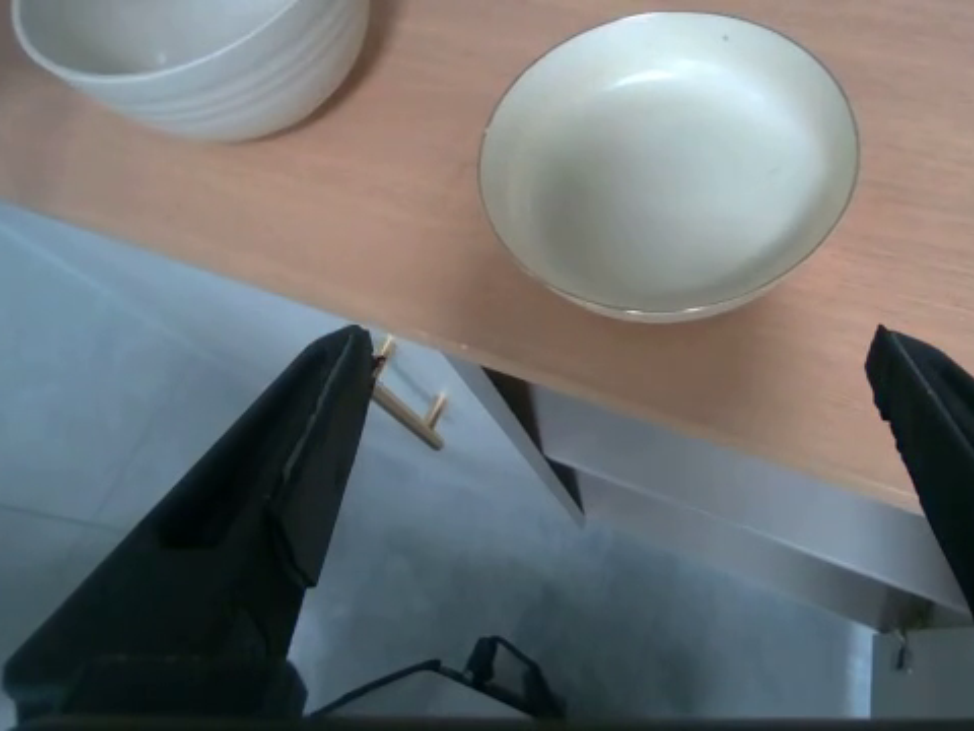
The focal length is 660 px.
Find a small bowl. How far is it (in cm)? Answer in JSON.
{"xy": [670, 149], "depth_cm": 29.6}
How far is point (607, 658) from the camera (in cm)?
93.1
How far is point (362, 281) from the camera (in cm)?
30.2
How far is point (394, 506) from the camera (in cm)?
105.2
